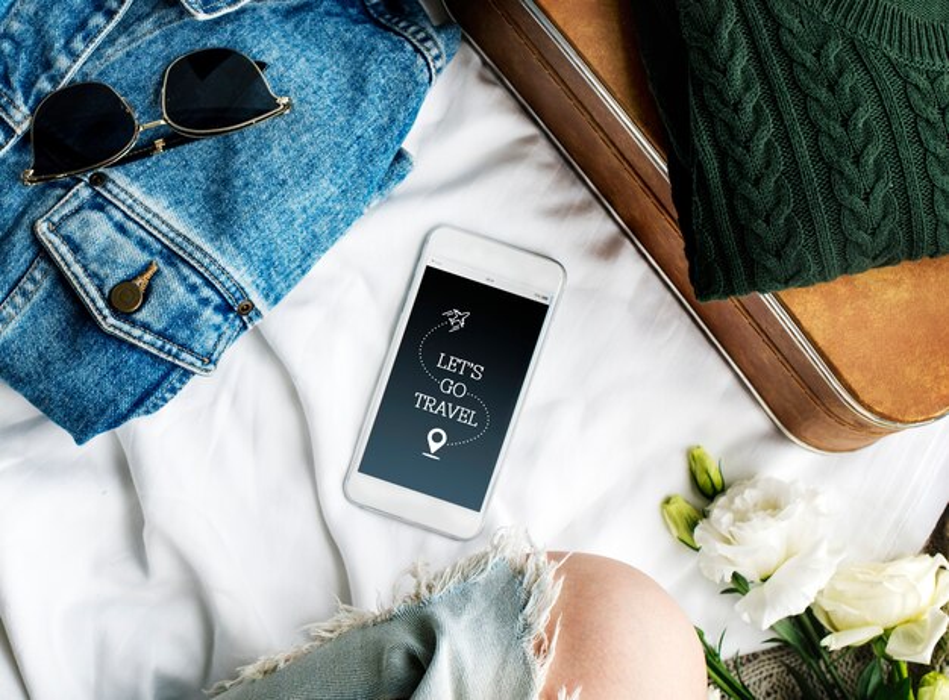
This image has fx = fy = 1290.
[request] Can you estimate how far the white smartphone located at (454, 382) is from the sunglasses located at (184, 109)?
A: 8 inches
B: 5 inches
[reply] A
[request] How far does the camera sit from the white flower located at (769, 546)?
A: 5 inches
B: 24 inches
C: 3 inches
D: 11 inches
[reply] B
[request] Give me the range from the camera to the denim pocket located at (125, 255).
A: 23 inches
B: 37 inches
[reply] A
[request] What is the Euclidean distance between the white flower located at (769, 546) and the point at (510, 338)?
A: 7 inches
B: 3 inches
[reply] A
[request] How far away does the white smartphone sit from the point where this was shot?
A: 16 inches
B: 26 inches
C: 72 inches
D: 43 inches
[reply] B
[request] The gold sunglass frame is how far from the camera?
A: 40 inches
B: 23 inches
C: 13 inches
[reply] B
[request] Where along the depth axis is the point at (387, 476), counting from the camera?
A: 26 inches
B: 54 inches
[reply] A
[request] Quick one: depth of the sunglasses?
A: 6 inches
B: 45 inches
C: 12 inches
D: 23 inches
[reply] D
